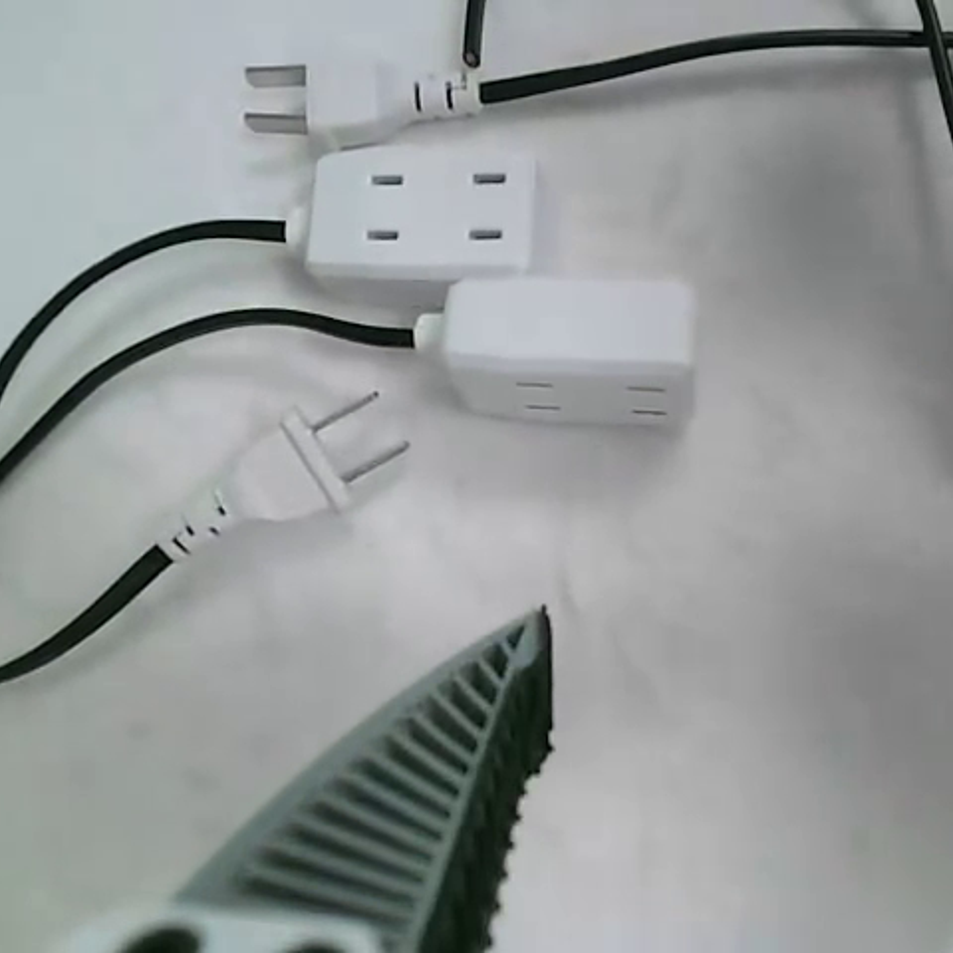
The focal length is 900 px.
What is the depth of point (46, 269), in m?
0.20
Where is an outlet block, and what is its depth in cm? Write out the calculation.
Pixel: (566, 352)
Edge pixels: (435, 346), (691, 355)
Span in the image = sqrt((691 - 435)^2 + (355 - 346)^2) = 256 px
True span: about 4.6 cm
Depth = focal length * true span / span in the image = 900 * 4.6 / 256 = 16.2 cm
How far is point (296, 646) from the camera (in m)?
0.18
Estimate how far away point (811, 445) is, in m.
0.18
